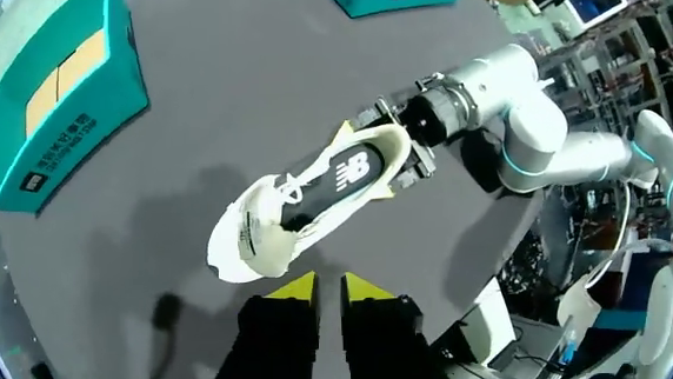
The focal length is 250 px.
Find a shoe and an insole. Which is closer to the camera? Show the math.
Shoe: at (273, 228), depth ≈ 25.6 cm
Insole: at (357, 166), depth ≈ 33.4 cm
Depths: 25.6 < 33.4
Answer: shoe
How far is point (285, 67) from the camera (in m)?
0.366
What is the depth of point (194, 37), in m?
0.326
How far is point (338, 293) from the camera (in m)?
0.347
